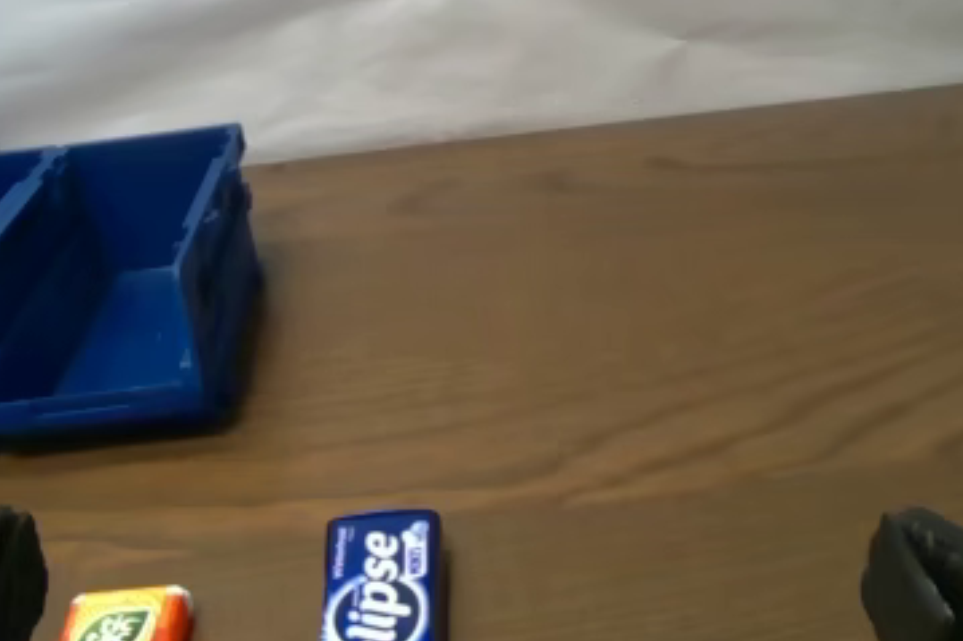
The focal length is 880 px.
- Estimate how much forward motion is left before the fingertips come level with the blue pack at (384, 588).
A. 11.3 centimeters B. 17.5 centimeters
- A
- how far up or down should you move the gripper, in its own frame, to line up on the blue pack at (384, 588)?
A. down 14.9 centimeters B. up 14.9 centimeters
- A
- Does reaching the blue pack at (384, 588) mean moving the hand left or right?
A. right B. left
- B
